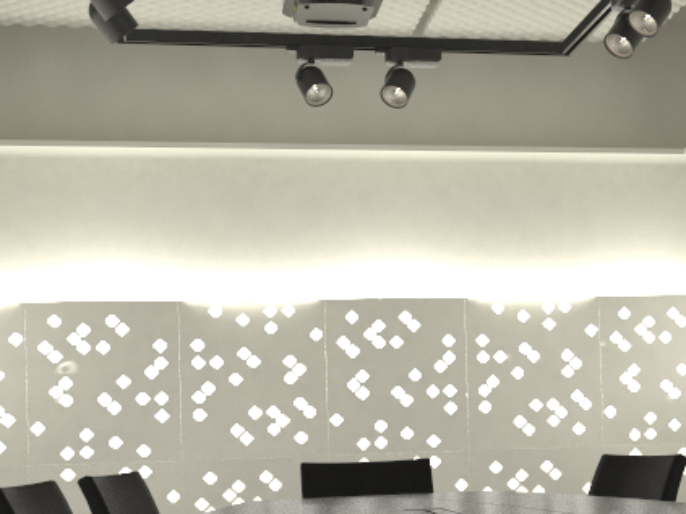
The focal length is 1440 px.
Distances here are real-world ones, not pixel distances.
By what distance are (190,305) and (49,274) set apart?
596 millimetres

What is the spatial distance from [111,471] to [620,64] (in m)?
2.85

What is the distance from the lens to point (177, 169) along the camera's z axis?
623 centimetres

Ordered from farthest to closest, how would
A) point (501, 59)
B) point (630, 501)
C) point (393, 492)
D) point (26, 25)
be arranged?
1. point (501, 59)
2. point (26, 25)
3. point (393, 492)
4. point (630, 501)

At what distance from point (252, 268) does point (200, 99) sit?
0.74 metres

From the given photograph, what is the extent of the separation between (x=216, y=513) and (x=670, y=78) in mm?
3763

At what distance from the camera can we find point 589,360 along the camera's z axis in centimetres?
616

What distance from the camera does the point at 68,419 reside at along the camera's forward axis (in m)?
5.92

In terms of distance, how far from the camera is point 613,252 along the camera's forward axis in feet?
20.9

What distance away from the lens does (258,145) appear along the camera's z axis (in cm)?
604

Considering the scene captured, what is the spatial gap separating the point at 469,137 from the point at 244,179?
39.3 inches

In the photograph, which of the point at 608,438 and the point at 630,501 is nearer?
the point at 630,501

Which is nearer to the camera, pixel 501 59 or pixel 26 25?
pixel 26 25

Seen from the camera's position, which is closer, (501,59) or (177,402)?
(177,402)

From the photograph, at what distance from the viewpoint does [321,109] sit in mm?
6323

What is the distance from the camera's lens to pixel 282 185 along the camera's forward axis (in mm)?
6265

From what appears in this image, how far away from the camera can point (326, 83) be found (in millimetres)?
4597

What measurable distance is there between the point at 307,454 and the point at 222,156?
1299 millimetres

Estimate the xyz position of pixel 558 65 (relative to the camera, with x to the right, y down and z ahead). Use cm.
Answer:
(96, -85, 646)

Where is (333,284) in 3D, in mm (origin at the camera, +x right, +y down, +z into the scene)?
(-39, 120, 6233)

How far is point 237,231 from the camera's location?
6.22 m

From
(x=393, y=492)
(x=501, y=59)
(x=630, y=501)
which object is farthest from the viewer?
(x=501, y=59)

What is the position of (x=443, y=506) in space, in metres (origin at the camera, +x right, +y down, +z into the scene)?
(0.24, 0.60, 3.43)
